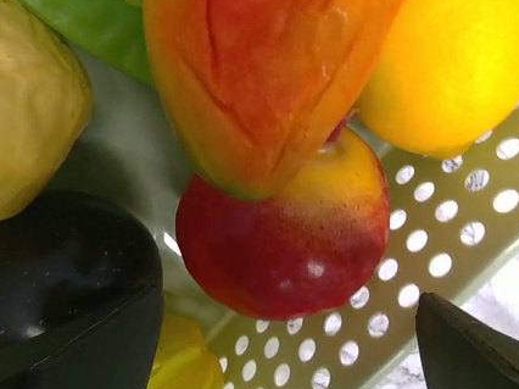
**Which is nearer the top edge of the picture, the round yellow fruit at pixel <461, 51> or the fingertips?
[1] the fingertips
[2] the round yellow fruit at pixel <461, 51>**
2

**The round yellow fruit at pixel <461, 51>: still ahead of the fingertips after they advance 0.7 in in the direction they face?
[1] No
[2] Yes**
2

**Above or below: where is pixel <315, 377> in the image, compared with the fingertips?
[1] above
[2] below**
2

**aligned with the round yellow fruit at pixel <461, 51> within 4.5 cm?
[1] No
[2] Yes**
1

